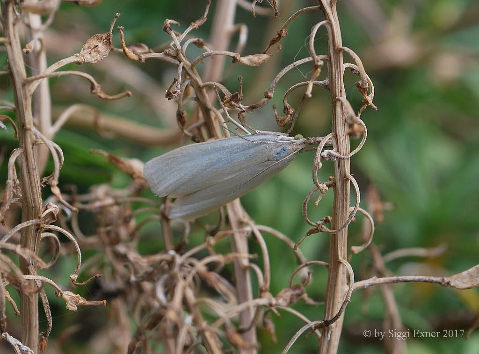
**What is the distance between the camera and the curled dried leaf at (124, 164)? In m, please. Round it. Answer in JSON.**
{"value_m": 0.06}

